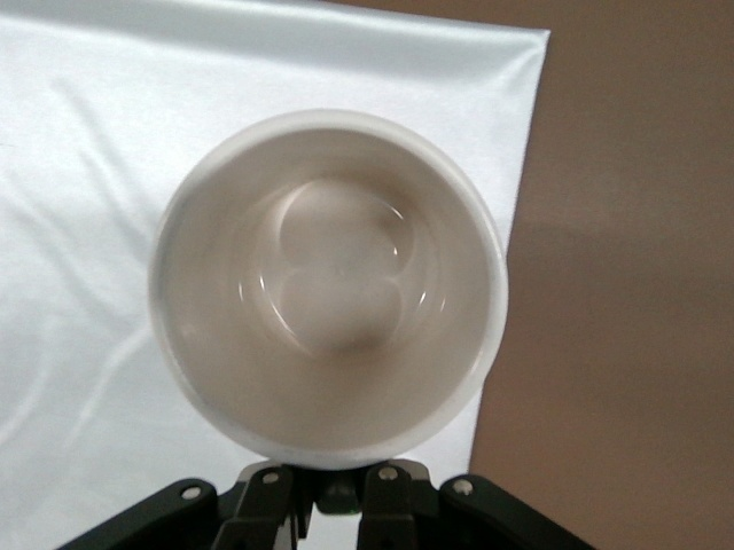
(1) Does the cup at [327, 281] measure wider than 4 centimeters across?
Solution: yes
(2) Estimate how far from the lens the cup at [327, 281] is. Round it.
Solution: 19 centimeters
